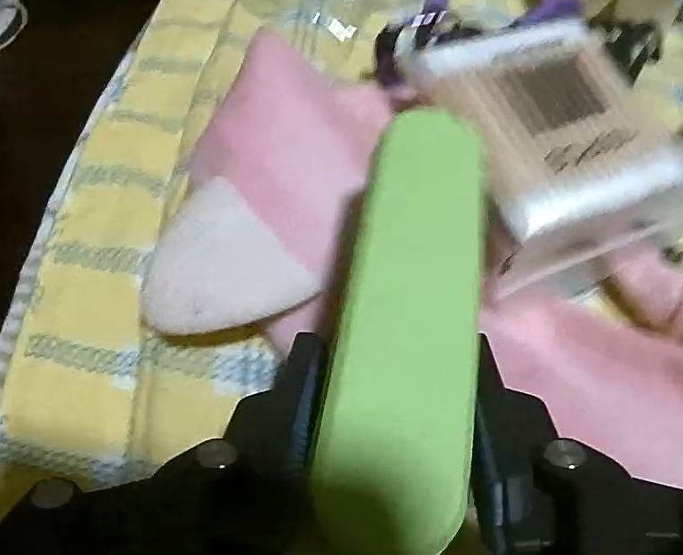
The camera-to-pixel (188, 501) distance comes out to 7.3 centimetres.
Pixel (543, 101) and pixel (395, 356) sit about 10.1 centimetres from each other.
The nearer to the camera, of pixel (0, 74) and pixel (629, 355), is pixel (629, 355).
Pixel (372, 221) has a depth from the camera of 11.2 centimetres.
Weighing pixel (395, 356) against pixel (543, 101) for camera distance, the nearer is pixel (395, 356).
